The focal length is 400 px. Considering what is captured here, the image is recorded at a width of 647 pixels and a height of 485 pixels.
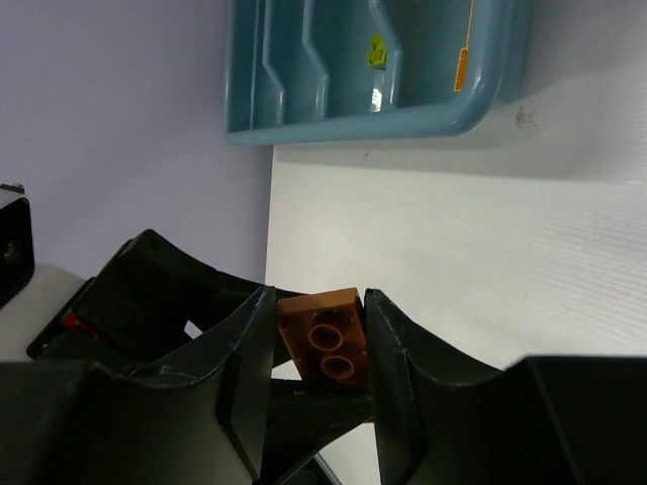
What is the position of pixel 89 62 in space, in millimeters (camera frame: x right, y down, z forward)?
(-345, -268, 589)

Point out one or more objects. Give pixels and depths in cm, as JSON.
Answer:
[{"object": "brown-orange brick", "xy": [324, 338], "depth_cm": 15.1}]

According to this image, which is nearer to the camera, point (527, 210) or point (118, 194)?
point (527, 210)

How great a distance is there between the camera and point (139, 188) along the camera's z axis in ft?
2.15

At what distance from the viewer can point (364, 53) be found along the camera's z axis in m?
0.42

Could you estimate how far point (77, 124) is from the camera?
1.962 ft

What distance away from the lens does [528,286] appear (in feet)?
0.92

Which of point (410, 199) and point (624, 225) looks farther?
point (410, 199)

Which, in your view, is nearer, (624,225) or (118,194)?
(624,225)

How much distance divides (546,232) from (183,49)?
0.62 m

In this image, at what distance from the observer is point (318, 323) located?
144 millimetres

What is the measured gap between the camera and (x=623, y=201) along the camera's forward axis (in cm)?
22.8

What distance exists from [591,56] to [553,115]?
0.127 ft

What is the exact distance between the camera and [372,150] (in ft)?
1.45

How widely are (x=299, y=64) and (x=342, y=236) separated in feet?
0.78

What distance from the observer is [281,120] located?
1.741ft

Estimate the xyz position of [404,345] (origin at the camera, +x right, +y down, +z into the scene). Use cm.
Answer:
(1.9, 2.3, 8.9)

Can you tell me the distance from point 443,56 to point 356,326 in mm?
270
